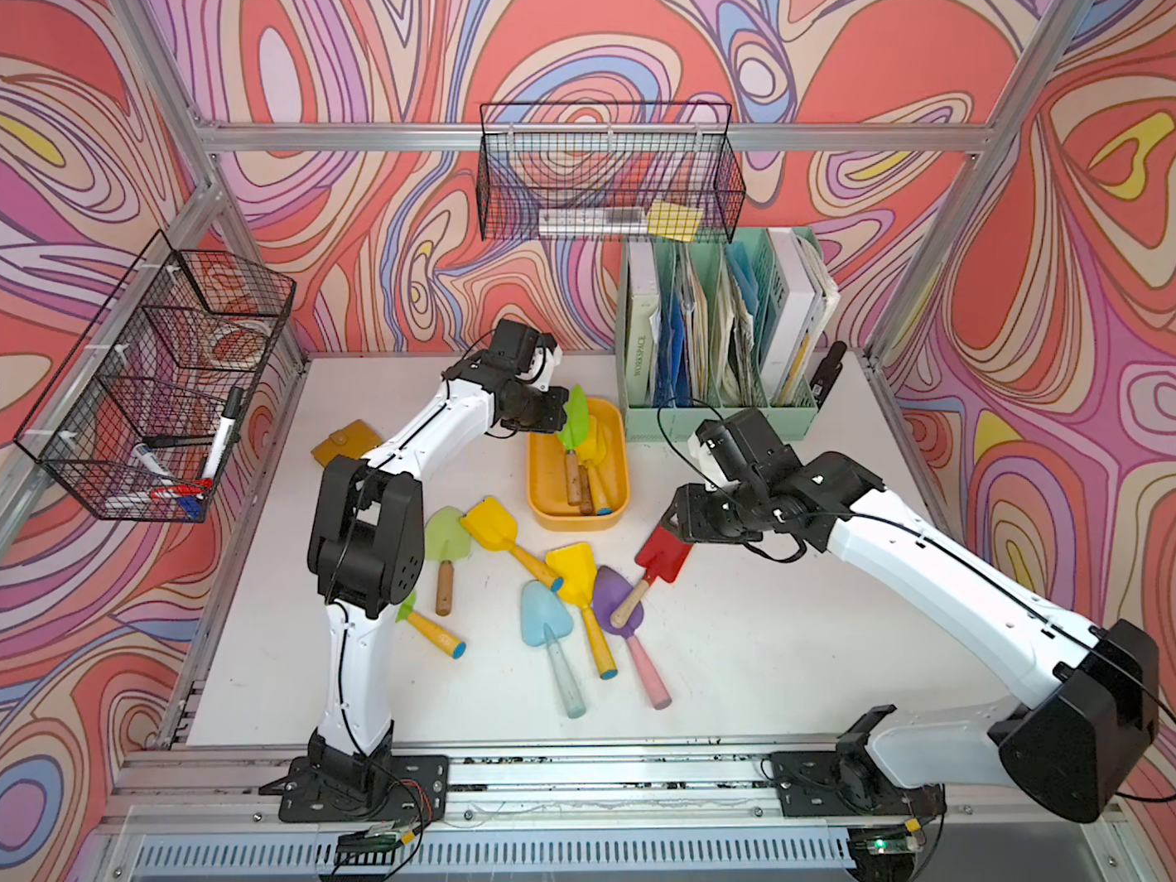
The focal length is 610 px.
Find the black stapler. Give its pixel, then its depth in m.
(830, 368), 1.171 m
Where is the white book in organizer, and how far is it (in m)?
(803, 321), 0.986 m
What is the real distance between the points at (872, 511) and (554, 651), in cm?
49.3
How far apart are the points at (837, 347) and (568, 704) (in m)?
0.82
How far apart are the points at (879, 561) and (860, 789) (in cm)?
32.9
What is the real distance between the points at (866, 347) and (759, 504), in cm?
83.7
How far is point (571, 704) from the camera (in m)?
0.79
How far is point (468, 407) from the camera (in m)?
0.67
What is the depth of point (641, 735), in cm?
80.1
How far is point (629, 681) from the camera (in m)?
0.83
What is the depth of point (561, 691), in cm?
80.6
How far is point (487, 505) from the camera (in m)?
1.01
